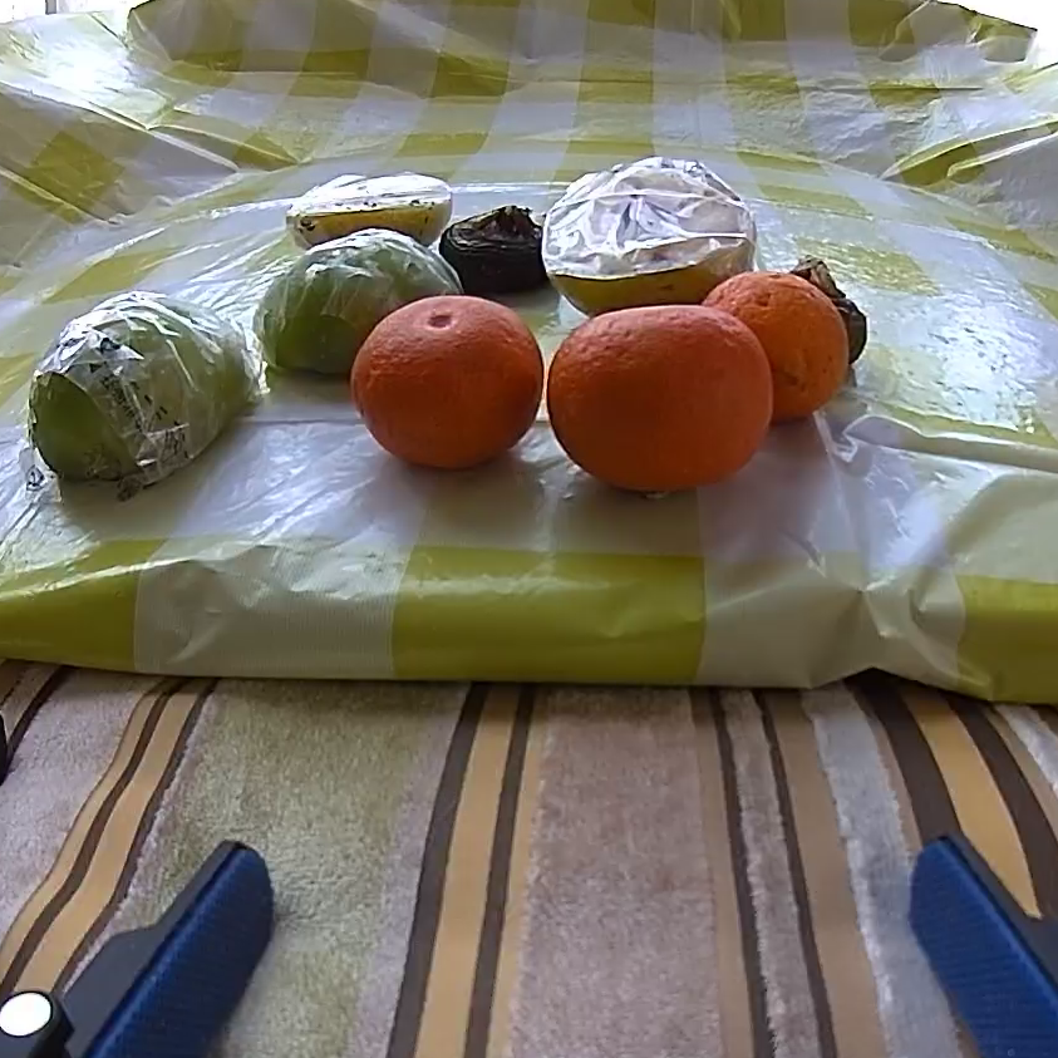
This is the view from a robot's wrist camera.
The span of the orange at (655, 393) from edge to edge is 4 cm.
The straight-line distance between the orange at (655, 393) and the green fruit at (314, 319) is 10 cm.
